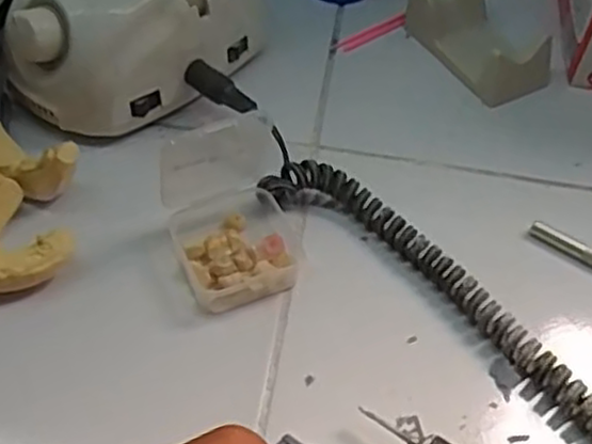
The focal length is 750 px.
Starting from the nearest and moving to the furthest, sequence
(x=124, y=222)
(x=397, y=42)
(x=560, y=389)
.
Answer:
(x=560, y=389), (x=124, y=222), (x=397, y=42)

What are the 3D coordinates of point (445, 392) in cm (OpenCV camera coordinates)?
(6.4, 7.4, 33.9)

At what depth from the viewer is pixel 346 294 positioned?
36.9 centimetres

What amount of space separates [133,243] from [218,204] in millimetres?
46

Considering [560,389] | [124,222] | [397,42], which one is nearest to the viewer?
[560,389]

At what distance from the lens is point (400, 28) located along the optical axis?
49.8cm

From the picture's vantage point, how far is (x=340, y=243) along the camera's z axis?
0.388m

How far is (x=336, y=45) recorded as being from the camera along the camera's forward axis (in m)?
0.484

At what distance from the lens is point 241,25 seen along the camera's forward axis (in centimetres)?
43.5

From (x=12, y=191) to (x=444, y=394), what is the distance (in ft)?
0.739

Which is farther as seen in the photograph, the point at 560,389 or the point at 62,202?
the point at 62,202

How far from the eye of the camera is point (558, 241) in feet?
1.282

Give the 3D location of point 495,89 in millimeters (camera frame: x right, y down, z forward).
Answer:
(116, -79, 451)

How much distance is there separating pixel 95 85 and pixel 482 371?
0.233 m

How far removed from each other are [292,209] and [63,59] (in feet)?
0.468

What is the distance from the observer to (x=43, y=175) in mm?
367

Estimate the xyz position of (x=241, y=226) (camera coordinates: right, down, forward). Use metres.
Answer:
(-0.028, 0.002, 0.380)

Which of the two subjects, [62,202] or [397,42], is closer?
[62,202]

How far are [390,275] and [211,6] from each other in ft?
0.572

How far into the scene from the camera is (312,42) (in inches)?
18.83

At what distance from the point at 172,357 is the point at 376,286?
0.341 feet

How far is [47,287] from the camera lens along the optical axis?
1.150ft
